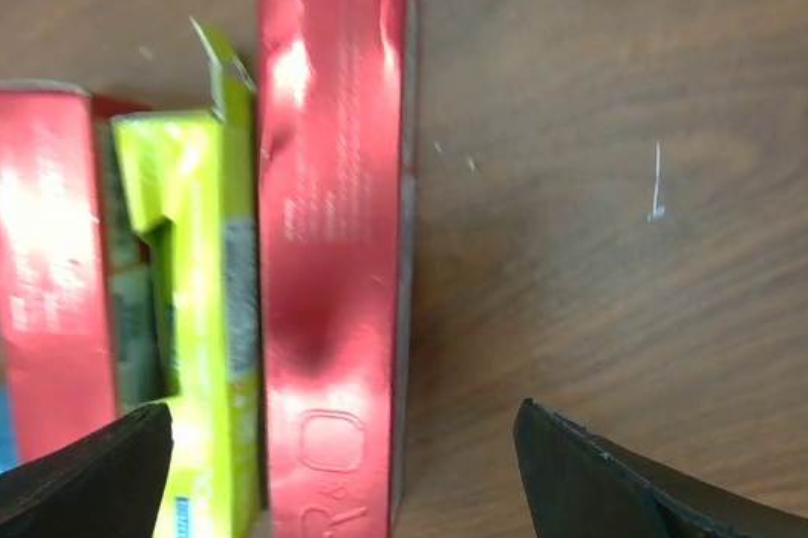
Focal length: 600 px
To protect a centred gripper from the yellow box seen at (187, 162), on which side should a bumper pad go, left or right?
Left.
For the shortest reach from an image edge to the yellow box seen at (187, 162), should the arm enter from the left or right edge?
Left.
